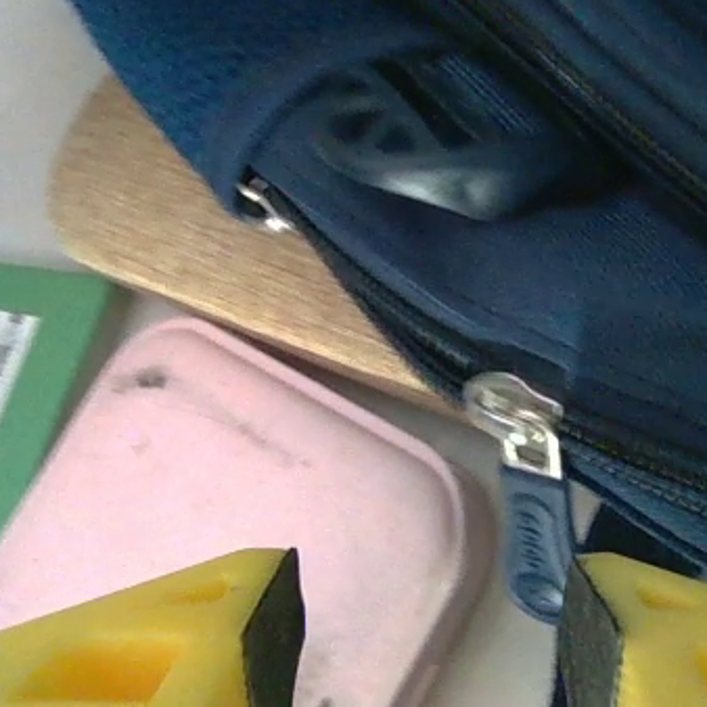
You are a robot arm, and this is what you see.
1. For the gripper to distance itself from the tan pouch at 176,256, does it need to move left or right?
Right.
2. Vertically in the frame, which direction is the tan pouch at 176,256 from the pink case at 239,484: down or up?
Up.
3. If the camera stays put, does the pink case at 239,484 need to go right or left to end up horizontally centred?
Right.
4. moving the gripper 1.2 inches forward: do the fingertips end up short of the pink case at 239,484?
Yep.
